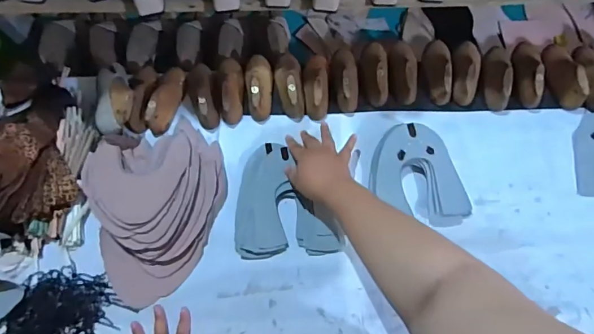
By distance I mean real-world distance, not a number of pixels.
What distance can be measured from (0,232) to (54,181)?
0.385ft

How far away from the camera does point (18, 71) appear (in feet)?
2.703

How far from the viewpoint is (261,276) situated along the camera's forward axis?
691mm

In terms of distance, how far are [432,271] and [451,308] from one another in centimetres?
6.7

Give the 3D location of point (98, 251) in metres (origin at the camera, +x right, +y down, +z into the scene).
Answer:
(-0.339, 0.145, 0.721)

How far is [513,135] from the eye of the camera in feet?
2.511

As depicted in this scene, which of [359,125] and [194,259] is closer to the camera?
[194,259]

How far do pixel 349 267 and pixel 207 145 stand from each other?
0.330 m

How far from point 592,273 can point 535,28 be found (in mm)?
611

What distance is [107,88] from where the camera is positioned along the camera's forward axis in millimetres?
736

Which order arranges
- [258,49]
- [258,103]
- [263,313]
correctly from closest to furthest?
[263,313] < [258,103] < [258,49]

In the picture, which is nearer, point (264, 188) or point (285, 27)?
point (264, 188)

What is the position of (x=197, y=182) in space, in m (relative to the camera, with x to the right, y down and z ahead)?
(-0.168, 0.026, 0.714)

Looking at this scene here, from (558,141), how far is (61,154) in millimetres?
880

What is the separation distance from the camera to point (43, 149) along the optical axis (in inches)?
28.23

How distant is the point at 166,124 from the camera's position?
783 millimetres

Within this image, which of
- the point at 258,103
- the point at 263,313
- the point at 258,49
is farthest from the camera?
the point at 258,49

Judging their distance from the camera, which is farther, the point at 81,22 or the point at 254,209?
the point at 81,22

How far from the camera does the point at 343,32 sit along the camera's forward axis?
1030mm

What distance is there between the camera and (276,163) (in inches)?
28.97

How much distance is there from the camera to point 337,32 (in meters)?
1.023

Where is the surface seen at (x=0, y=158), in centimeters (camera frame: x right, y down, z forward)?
(-50.1, -1.4, 71.4)

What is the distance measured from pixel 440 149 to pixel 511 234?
0.181m
